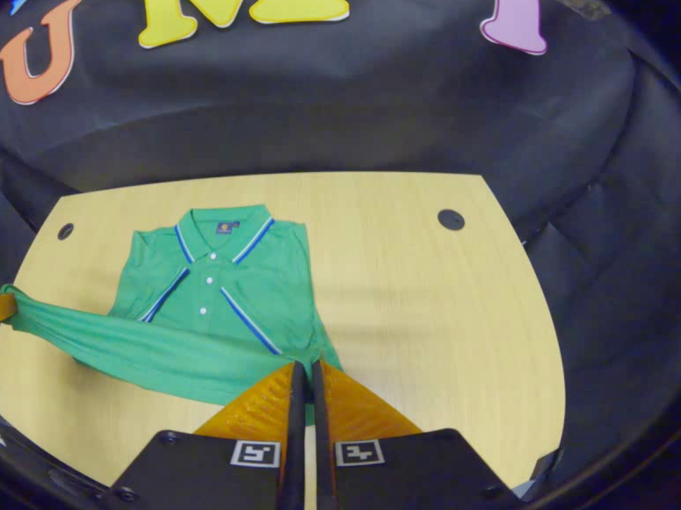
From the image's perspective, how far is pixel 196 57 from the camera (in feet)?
0.98

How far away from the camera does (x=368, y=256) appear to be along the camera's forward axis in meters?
0.45

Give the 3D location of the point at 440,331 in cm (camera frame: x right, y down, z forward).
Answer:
(14.5, 12.3, 37.3)

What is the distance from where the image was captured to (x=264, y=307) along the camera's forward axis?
37.2 centimetres

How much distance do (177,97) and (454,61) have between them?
0.48m

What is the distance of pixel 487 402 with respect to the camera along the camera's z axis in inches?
12.02

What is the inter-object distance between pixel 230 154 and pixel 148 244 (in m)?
0.26

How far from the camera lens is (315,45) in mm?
316

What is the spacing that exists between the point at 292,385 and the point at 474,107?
56.6 cm

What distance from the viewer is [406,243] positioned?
465 millimetres

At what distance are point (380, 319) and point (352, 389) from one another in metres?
0.27

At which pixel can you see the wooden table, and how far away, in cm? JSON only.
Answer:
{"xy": [444, 315], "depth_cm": 38.8}

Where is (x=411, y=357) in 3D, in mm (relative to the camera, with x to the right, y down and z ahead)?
(98, 155, 349)

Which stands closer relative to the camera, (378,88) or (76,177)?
(378,88)

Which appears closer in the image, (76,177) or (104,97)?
(104,97)

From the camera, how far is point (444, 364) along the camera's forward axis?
343 millimetres

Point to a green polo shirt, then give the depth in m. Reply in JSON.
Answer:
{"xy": [220, 284], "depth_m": 0.391}

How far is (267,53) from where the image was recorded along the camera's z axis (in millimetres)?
319
